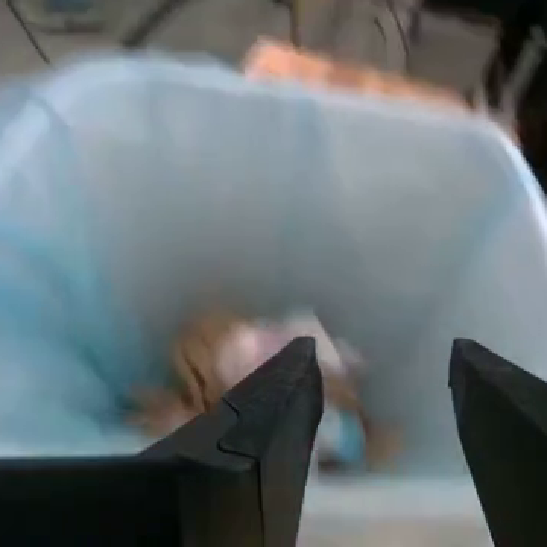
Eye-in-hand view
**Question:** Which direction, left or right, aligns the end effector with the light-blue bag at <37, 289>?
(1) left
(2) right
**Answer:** (1) left

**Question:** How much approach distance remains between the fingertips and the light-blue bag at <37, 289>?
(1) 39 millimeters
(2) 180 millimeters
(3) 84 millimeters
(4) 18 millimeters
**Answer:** (3) 84 millimeters

